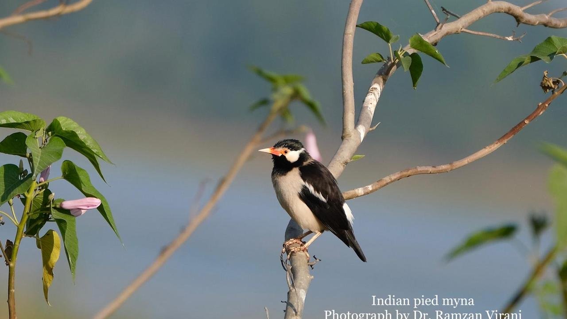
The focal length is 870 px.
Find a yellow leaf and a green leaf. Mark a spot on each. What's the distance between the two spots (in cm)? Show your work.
Yellow leaf: pixel (49, 258), depth ≈ 118.0 cm
Green leaf: pixel (88, 189), depth ≈ 115.1 cm
Offset in the image plane ≈ 11.0 cm
Depth offset = 118.0 - 115.1 = 2.9 cm
Straight-line distance = √(offset in the image plane² + depth offset²) = √(11.0² + 2.9²) = 11.4 cm
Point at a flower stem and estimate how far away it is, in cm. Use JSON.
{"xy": [16, 250], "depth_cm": 109.0}
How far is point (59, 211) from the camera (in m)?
1.138
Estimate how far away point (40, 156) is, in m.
1.124
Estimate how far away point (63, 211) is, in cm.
114.0
